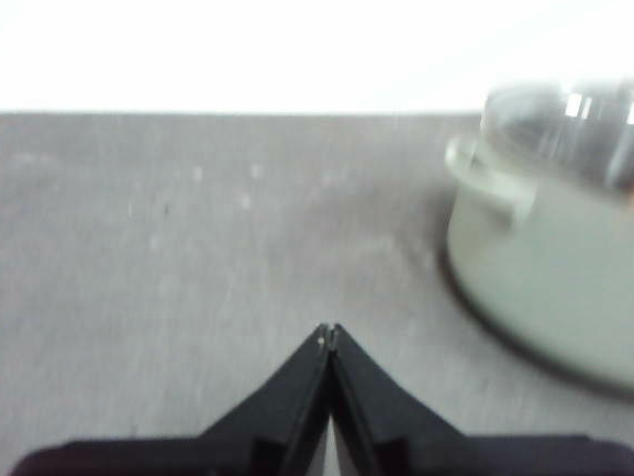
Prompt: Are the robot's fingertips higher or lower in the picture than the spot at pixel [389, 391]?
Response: higher

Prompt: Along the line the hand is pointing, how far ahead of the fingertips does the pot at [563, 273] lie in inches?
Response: roughly 6.3 inches

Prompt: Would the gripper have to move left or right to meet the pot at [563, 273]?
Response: right

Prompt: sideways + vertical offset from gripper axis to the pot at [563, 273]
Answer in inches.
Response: 5.5 inches right, then 2.1 inches down

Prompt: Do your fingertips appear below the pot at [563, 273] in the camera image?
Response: yes

